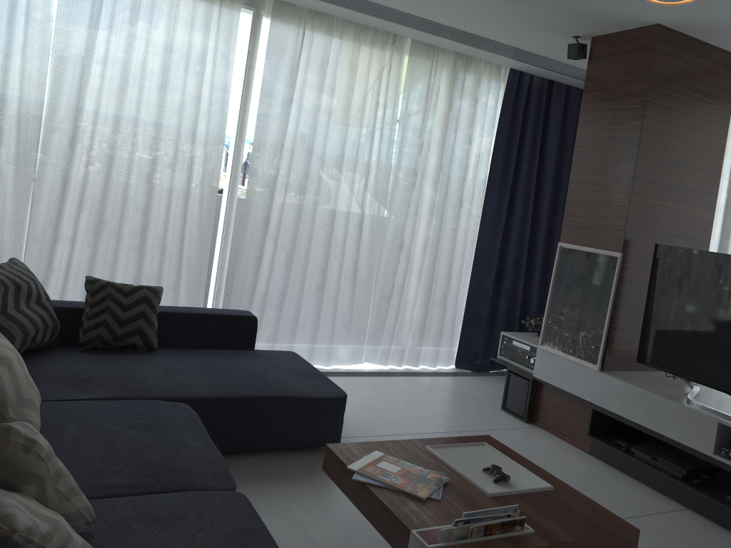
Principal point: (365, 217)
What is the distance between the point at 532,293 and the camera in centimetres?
556

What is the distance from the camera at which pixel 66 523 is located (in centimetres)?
144

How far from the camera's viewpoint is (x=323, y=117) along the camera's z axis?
15.0ft

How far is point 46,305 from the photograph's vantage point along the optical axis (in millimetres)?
3124

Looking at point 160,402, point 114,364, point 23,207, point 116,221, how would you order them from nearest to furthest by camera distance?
point 160,402 → point 114,364 → point 23,207 → point 116,221

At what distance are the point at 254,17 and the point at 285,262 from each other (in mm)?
1735

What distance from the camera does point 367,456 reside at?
234 centimetres

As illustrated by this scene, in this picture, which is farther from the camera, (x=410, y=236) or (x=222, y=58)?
(x=410, y=236)

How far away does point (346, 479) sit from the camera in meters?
2.25

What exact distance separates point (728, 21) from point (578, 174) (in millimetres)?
1173

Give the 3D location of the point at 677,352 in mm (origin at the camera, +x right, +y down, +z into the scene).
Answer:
(1715, 742, 3462)

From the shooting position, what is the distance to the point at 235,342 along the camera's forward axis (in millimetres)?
3783

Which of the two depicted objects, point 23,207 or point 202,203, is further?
point 202,203

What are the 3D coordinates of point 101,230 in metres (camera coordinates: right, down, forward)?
(-1.66, 0.08, 3.96)

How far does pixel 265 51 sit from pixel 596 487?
3470 millimetres

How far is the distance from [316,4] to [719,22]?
2.44 metres

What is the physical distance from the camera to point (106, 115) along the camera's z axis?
3980 millimetres

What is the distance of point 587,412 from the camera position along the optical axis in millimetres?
3768

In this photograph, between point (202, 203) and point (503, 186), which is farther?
point (503, 186)

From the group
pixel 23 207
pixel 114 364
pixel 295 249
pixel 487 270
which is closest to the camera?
pixel 114 364

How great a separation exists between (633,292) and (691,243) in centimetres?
57

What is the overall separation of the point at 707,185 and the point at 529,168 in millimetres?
1662

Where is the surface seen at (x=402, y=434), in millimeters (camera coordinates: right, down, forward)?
(214, 1240, 3600)
